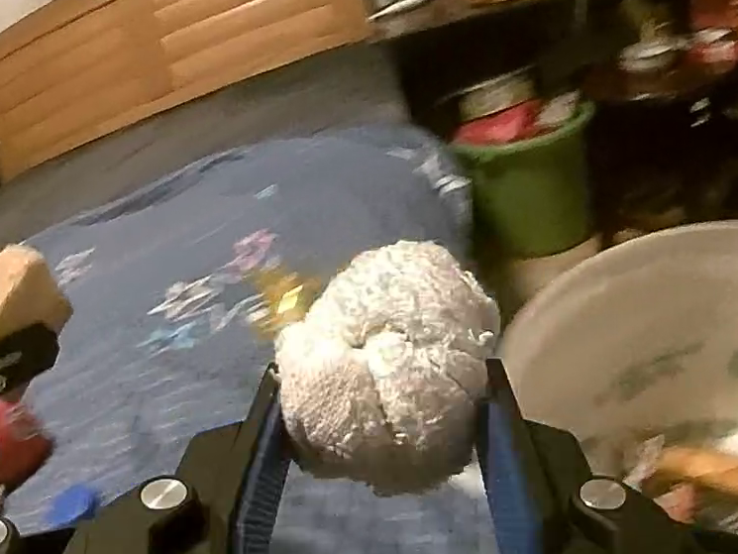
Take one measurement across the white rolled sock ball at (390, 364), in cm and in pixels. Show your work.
Actual span ≈ 4.1 cm
Endpoints: (273, 341), (486, 383)
Apparent span = √((486 − 273)² + (383 − 341)²) = 217 px
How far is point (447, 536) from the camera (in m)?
0.251
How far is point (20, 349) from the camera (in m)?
0.183
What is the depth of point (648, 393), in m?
0.406
